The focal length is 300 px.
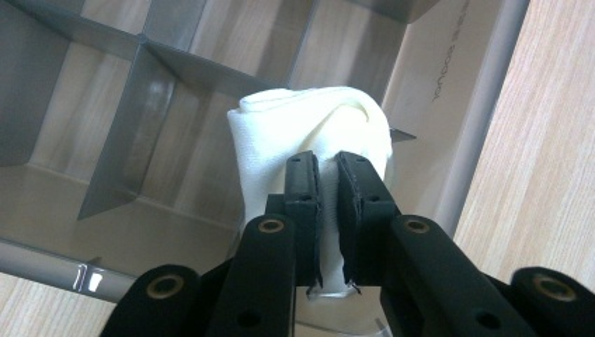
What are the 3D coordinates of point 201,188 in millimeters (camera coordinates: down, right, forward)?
(11, -52, 166)

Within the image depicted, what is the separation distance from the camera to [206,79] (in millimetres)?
145

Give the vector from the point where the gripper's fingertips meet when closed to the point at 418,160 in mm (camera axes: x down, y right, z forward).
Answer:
(-9, 37, 6)

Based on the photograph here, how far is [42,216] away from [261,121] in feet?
0.282

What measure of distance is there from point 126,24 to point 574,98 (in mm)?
267

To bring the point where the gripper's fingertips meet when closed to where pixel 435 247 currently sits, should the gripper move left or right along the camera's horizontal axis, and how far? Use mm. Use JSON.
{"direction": "right", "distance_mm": 19}

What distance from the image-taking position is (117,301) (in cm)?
8.7

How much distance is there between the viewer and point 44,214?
111 millimetres

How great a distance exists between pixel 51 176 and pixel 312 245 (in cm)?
15.3

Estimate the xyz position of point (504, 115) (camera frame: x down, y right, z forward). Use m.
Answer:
(-0.032, 0.127, 0.184)

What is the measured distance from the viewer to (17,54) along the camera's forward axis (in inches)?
5.34

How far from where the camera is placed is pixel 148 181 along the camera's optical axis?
0.164 metres

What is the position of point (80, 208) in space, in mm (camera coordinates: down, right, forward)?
(16, -83, 116)

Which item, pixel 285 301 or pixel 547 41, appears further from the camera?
pixel 547 41

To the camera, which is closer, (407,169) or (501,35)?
(501,35)

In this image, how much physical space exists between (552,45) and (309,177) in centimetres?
19.9

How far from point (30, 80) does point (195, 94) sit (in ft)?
0.251

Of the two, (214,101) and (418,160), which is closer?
(418,160)

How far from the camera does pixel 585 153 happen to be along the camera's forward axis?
0.189m

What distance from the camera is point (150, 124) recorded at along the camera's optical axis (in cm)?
15.2

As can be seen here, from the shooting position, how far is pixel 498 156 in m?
0.184

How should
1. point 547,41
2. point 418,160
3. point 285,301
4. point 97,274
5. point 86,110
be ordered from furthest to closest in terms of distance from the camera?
point 547,41 > point 86,110 > point 418,160 > point 97,274 > point 285,301

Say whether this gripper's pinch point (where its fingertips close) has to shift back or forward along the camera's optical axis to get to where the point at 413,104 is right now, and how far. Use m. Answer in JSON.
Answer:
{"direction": "forward", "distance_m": 0.027}

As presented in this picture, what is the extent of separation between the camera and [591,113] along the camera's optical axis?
18.9 cm

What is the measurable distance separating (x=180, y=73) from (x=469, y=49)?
0.126 meters

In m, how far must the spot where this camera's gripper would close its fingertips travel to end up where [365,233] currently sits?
0.037

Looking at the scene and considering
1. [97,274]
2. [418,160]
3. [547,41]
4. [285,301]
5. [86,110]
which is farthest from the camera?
[547,41]
